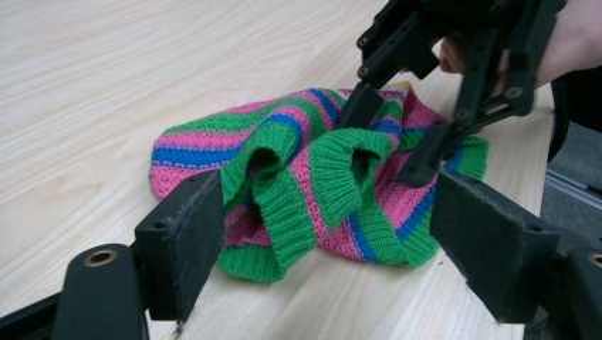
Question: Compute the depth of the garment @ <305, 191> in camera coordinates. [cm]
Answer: 15.0

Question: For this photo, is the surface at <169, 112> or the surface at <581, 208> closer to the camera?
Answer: surface at <169, 112>

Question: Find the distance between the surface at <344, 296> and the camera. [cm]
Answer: 15.9

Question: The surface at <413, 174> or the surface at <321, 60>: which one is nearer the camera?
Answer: surface at <413, 174>

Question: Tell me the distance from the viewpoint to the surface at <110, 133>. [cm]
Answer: 21.4

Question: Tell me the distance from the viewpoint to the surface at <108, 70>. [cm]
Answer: 26.1

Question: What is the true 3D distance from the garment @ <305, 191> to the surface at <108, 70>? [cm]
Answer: 22.2

